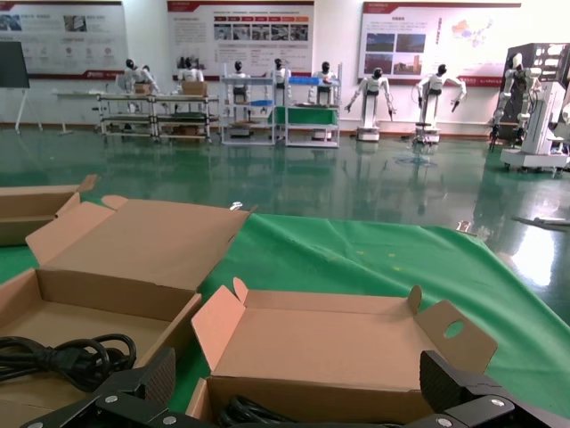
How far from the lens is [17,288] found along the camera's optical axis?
17.62 inches

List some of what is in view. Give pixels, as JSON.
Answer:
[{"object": "cable", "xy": [245, 412]}]

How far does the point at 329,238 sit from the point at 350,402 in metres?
0.443

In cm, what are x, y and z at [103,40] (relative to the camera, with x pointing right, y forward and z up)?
(-321.3, 606.1, 306.8)

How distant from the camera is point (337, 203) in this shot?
11.063 feet

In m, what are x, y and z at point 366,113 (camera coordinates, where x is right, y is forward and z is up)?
(1.310, 5.722, 1.669)

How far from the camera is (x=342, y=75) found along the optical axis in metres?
5.893

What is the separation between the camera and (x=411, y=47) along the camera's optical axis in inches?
219.83

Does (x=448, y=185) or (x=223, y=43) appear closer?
(x=448, y=185)

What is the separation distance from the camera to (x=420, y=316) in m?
0.460

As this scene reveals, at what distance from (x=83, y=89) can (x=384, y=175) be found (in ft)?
18.473

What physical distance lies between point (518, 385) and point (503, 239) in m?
2.690

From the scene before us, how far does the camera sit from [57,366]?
335mm

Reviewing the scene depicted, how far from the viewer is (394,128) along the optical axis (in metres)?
6.022

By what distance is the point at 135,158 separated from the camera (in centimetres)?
493.7

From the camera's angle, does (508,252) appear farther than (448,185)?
No

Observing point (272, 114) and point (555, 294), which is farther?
point (272, 114)

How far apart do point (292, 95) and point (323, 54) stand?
892 mm
